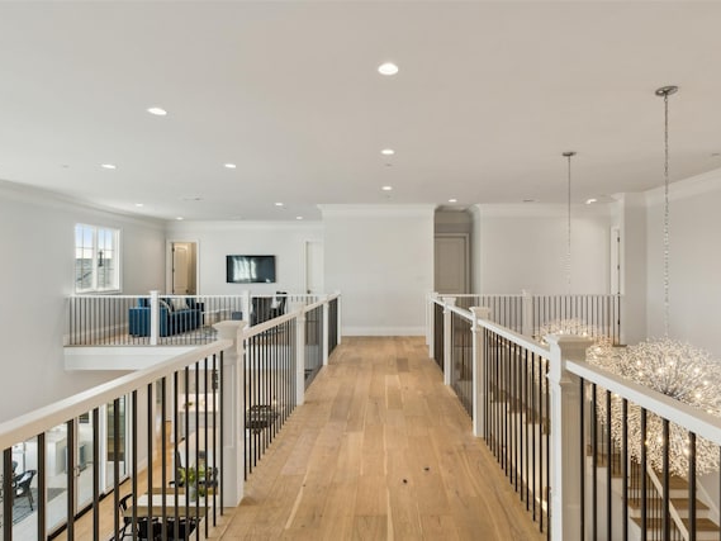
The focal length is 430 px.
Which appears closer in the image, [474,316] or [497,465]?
[497,465]

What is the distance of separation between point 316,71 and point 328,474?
8.69 feet

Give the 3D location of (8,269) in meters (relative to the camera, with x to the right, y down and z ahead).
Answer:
(-5.26, -0.02, 6.72)

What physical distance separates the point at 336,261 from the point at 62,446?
6021mm

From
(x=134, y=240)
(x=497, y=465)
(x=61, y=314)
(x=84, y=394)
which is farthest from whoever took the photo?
(x=134, y=240)

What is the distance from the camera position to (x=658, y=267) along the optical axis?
24.2 feet

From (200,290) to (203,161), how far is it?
23.8 feet

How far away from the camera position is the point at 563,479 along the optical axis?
6.00 feet

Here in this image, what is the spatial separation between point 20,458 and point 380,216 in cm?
769

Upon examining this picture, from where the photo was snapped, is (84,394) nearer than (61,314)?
Yes

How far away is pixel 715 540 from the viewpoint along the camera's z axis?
197 inches

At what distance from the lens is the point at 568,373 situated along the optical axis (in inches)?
71.4

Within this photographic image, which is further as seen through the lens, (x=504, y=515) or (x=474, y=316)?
(x=474, y=316)

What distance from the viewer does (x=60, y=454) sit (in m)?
8.13

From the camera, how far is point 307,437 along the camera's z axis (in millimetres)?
3320

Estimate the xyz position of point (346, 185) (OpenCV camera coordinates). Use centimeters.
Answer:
(-21, -135, 694)

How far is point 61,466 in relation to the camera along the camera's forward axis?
8201 millimetres

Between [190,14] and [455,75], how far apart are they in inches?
66.8

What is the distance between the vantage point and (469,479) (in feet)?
8.49

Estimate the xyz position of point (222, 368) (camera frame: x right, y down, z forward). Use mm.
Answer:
(-728, 517, 2332)

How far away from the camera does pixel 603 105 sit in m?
3.51

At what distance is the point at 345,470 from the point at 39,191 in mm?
7311

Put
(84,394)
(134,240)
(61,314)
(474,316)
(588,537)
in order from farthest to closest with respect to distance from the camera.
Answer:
(134,240)
(61,314)
(588,537)
(474,316)
(84,394)
